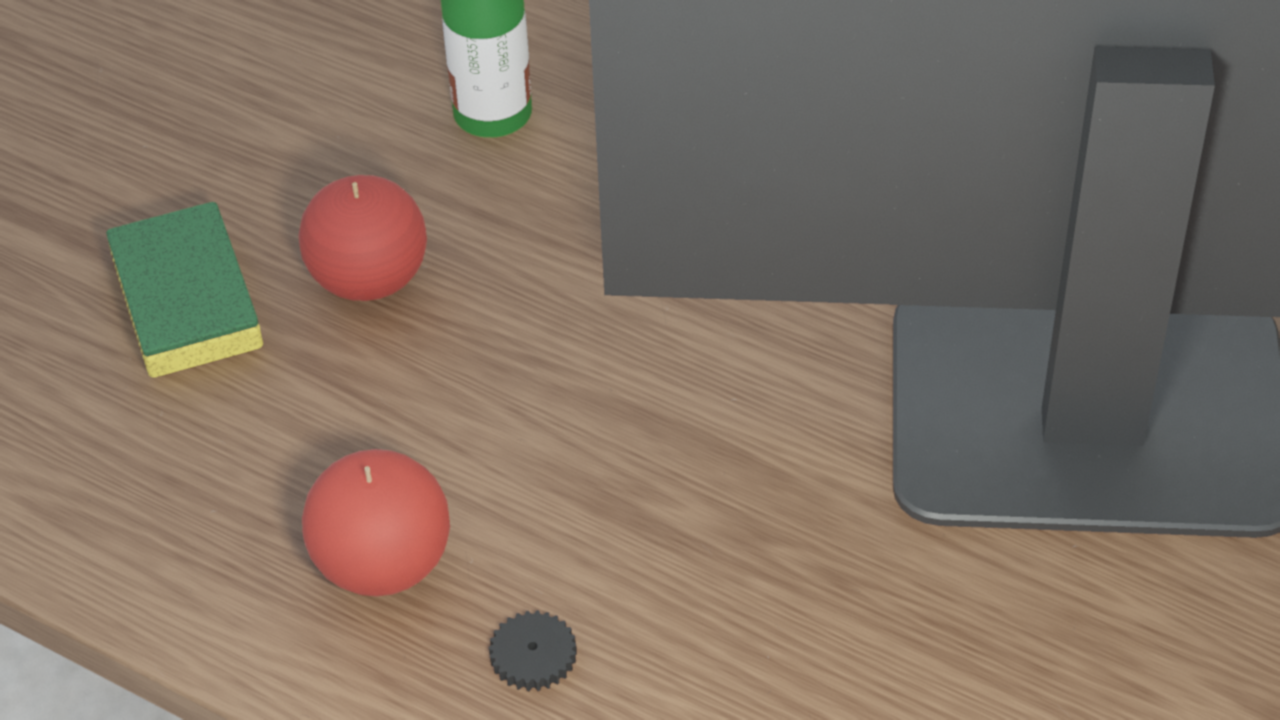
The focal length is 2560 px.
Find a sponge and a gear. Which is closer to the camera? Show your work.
Sponge: at (184, 289), depth: about 148.7 cm
Gear: at (533, 650), depth: about 133.6 cm
Compare the depths: 133.6 < 148.7
Closer to the camera: gear
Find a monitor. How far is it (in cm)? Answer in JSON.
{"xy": [984, 206], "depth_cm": 131.8}
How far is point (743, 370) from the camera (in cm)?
146.9
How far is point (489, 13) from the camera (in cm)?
152.6
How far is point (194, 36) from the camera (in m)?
1.668
